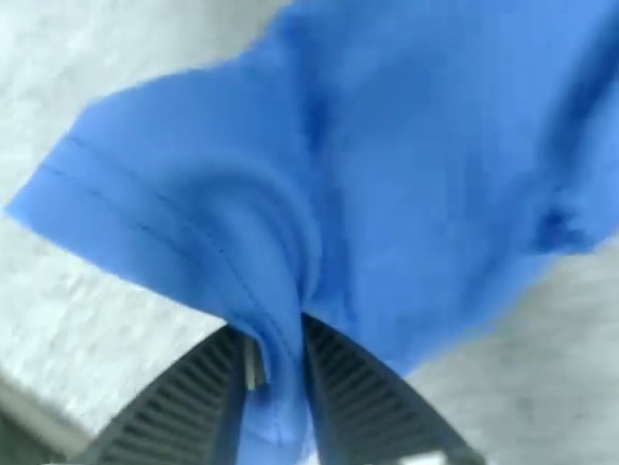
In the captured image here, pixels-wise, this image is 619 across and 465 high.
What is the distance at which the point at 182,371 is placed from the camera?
0.102 metres

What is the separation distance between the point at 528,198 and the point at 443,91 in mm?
45

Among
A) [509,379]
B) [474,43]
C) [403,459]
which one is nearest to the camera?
[403,459]

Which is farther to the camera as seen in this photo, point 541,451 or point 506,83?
point 541,451

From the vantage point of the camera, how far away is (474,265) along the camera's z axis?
0.172 m

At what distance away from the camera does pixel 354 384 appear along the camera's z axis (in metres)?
0.099

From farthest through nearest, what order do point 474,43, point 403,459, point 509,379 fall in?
1. point 509,379
2. point 474,43
3. point 403,459

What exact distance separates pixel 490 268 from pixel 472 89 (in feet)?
0.200

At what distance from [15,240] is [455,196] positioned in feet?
0.559

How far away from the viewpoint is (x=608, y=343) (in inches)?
8.13

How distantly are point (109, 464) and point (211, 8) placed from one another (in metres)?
0.149

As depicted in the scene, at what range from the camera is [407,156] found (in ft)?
0.522

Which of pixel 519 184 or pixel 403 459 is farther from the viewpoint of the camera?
pixel 519 184

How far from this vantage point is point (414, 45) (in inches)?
5.91

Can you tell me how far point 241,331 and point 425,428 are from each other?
0.049 m

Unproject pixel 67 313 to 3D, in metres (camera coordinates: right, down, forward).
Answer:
(-0.103, 0.034, 0.208)

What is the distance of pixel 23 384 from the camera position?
0.222m

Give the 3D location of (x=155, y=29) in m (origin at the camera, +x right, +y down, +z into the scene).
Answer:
(-0.055, -0.072, 0.176)

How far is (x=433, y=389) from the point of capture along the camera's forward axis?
0.217 meters

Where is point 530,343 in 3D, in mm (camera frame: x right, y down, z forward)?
(92, 46, 207)

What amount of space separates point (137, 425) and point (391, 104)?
0.116 meters

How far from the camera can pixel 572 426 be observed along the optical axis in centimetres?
22.5

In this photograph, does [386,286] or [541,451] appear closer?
[386,286]
